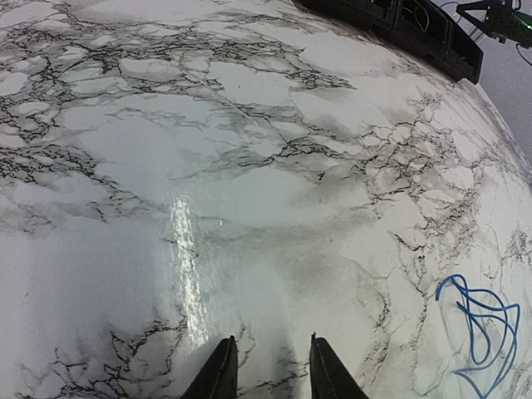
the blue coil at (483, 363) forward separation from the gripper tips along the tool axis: 2.0 cm
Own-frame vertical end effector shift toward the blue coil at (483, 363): down
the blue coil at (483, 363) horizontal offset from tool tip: right 15.6 cm
